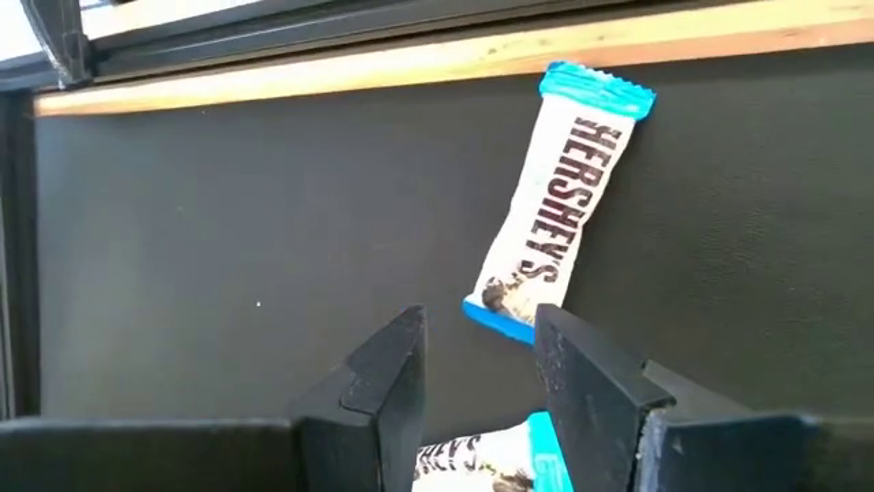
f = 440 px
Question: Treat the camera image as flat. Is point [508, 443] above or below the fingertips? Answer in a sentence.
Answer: In the camera image, point [508, 443] is below the fingertips.

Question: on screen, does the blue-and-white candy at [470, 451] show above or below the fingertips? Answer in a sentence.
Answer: The blue-and-white candy at [470, 451] appears below the fingertips in the camera image.

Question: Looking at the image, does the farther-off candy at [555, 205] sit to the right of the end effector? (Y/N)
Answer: Y

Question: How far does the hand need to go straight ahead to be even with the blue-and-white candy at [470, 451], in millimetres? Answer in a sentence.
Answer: For the fingertips to be even with the blue-and-white candy at [470, 451], the arm must advance 23 mm.

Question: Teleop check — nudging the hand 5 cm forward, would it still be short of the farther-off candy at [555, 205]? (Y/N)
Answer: N

